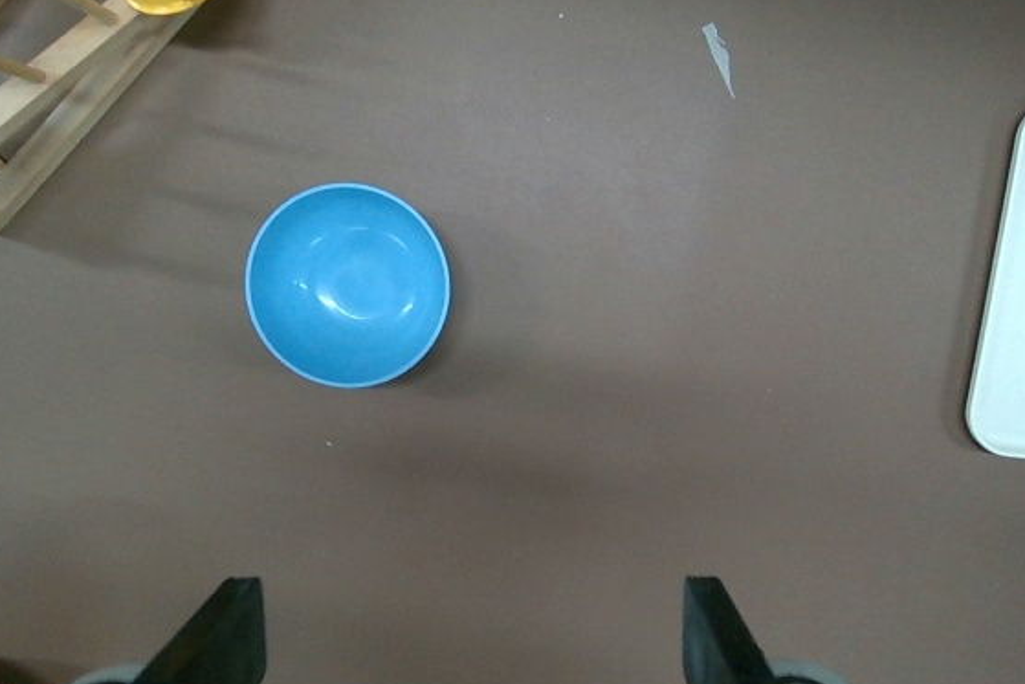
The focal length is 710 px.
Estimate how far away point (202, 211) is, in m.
0.51
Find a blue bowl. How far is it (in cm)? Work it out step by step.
Position in the image: (345, 264)
Edge pixels: (275, 212), (421, 359)
Size in the image = √((421 - 275)² + (359 - 212)²) = 207 px
True size ≈ 13.4 cm
Distance from the camera = focal length × true size / size in the image = 710 × 13.4 / 207 = 46.0 cm
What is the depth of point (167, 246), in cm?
51.3
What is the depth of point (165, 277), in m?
0.52
